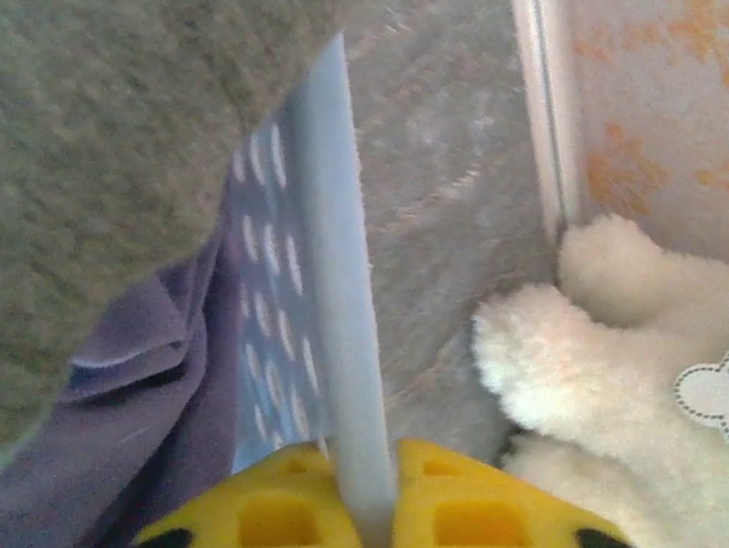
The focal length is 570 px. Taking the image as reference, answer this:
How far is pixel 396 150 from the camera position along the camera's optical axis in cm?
19.8

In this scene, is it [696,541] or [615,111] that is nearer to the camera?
[696,541]

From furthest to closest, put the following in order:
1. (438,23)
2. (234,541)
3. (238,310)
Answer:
(438,23) > (238,310) > (234,541)

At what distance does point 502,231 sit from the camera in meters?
0.227

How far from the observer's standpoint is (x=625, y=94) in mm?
265

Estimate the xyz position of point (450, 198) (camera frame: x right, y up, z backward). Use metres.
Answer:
(0.033, 0.029, -0.212)

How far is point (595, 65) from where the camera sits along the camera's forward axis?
0.269 metres

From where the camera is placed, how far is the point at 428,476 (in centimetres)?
7.7

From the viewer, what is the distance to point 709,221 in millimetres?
256

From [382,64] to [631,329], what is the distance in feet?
0.453

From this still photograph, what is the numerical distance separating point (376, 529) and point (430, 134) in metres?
0.161

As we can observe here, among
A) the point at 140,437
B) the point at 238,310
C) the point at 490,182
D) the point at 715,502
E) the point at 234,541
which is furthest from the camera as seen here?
the point at 490,182

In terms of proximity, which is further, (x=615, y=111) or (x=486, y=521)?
(x=615, y=111)

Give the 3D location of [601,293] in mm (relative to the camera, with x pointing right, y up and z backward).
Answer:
(104, -8, -242)

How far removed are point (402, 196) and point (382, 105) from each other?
0.107ft

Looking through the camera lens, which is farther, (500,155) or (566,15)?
(566,15)

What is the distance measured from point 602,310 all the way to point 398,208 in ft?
0.353

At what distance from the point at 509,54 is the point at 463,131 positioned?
1.50 inches

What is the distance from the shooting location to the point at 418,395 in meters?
0.219

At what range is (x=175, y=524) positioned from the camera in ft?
0.217

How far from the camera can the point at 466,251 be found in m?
0.220

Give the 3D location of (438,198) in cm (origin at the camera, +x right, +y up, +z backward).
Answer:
(2.8, 2.8, -20.9)

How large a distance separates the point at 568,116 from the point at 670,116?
4.7 cm
